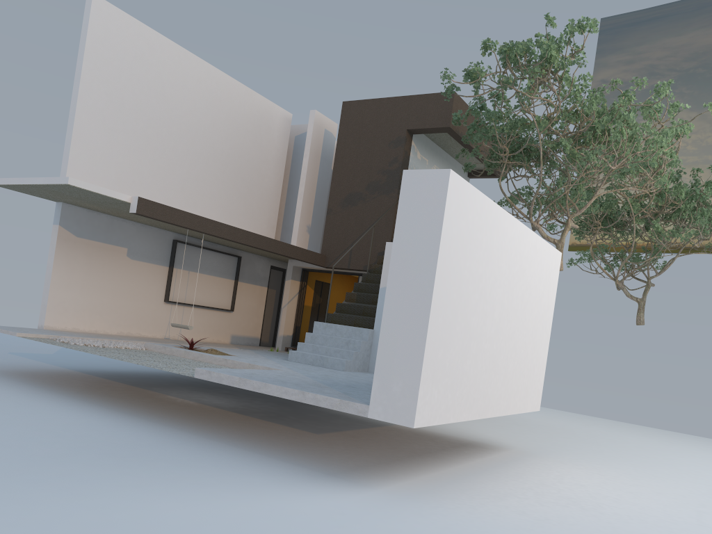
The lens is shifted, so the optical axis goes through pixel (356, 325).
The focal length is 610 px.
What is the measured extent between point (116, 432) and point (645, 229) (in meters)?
15.7

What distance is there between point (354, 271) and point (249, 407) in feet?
16.9

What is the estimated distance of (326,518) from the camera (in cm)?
464

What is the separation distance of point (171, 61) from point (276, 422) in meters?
7.75

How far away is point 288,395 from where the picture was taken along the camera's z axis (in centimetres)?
628

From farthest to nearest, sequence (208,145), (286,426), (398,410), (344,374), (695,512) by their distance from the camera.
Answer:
1. (208,145)
2. (344,374)
3. (286,426)
4. (695,512)
5. (398,410)

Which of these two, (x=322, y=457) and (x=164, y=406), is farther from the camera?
(x=164, y=406)

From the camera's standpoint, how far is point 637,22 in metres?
22.3

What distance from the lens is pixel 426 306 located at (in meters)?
5.54

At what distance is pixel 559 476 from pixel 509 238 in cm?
302

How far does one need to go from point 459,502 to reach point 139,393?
226 inches

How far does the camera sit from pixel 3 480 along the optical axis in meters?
4.44

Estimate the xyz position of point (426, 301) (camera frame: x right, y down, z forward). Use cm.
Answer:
(64, -21, 555)

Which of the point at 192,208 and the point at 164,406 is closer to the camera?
the point at 164,406

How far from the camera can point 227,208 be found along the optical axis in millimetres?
13723

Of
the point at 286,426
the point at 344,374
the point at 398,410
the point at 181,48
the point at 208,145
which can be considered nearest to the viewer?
the point at 398,410

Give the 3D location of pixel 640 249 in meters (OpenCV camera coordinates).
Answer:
(9.90, -2.64, 21.41)

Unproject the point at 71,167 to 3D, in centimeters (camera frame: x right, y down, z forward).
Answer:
(-488, -269, 1051)

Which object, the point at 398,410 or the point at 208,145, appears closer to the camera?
the point at 398,410

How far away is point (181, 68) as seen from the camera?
12200 mm

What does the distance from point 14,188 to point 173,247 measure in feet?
10.9

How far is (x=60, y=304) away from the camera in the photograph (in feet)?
34.9

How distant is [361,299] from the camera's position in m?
11.5
